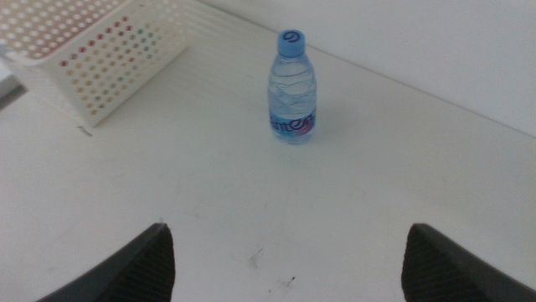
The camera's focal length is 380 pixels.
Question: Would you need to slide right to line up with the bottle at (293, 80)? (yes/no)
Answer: Yes.

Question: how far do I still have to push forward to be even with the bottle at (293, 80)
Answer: 35.4 cm.

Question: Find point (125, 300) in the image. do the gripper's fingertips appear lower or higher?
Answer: Higher.

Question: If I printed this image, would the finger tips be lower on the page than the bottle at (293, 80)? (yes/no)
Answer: Yes.

